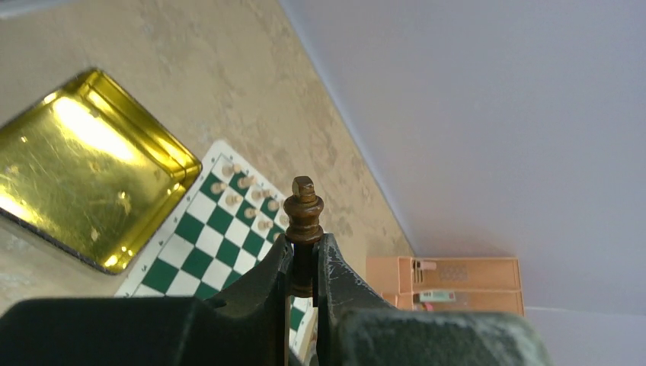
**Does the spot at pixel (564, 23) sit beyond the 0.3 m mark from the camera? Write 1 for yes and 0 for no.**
1

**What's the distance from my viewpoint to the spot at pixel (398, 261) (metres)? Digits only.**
0.767

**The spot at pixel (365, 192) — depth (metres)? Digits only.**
0.848

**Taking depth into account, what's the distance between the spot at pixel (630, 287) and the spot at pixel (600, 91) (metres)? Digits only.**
0.532

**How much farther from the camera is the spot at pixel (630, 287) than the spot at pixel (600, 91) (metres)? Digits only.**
0.218

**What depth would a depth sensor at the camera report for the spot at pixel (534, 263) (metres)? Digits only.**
0.864

